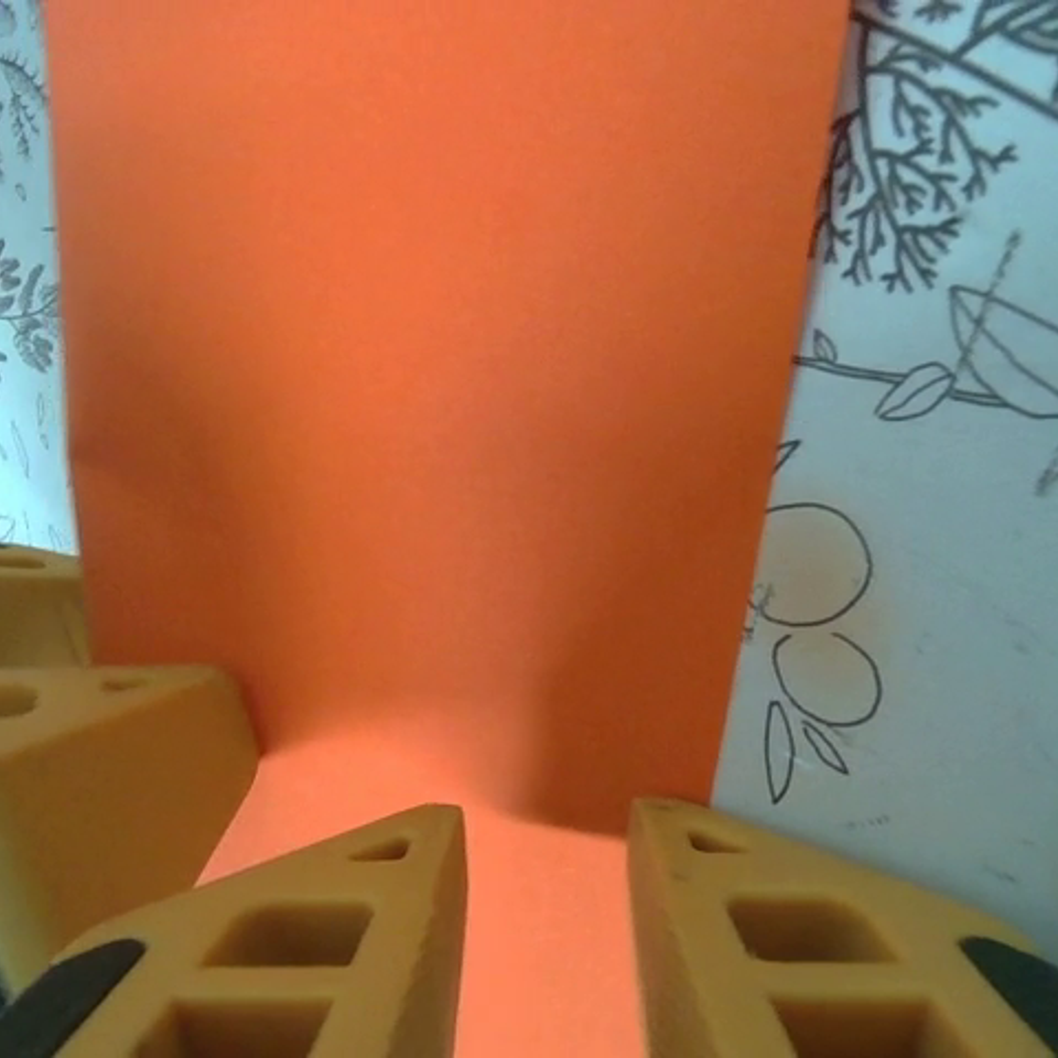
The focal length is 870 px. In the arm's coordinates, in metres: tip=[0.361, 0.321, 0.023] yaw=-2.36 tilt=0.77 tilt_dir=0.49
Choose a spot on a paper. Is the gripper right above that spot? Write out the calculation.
Paper: pixel (435, 397)
Where the gripper would land: (576, 826)
Gap right in the picture: about -0.016 m
Gap up in the picture: about 0.047 m
Picture right, in the arm's axes = (cos(yaw), sin(yaw)) = (cos(-2.36), sin(-2.36)) = (-0.710, -0.704)
Picture up, in the arm's axes = (-sin(yaw), cos(yaw)) = (0.704, -0.710)
Move = gap right * picture right + gap up * picture up = -0.016 * (-0.710, -0.704) + 0.047 * (0.704, -0.710) = (0.044, -0.022) m
New position = tip + move = (0.361, 0.321) + (0.044, -0.022) = (0.405, 0.299) m
Length of the move = sqrt(0.044^2 + (-0.022)^2) = 0.049 m
Lined up (within 0.02 m)? 0.049 >= 0.02, so no
